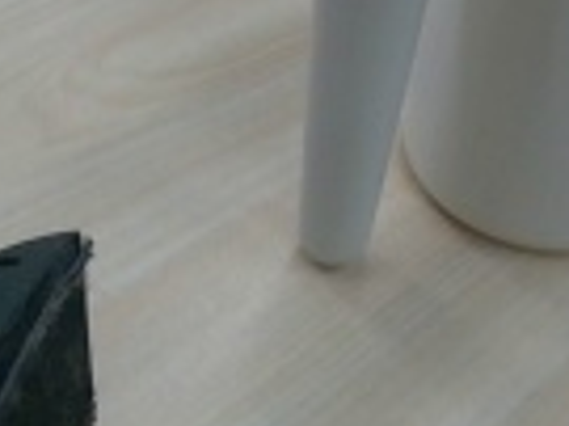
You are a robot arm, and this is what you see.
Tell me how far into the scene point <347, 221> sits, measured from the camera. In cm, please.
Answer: 20.7 cm
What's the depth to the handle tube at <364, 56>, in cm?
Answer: 16.9 cm
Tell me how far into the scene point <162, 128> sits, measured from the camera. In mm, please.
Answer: 251 mm
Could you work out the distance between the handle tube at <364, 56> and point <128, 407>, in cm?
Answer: 8.7 cm
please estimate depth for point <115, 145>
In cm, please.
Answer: 24.4 cm
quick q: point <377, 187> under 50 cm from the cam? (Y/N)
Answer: Y
